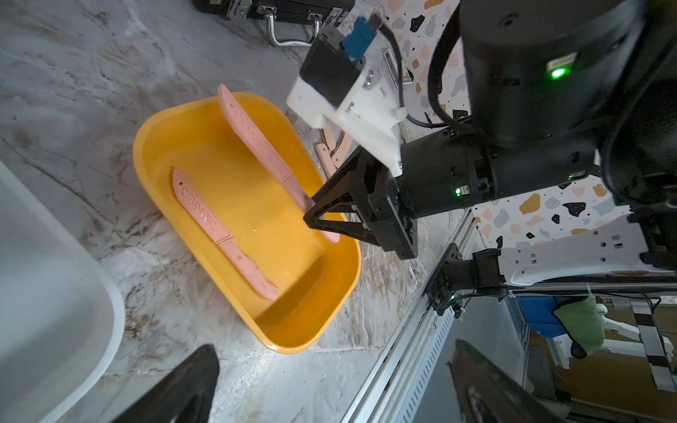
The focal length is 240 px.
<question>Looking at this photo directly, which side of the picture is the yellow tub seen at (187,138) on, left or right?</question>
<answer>left</answer>
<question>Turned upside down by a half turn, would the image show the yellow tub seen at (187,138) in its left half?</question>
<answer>no</answer>
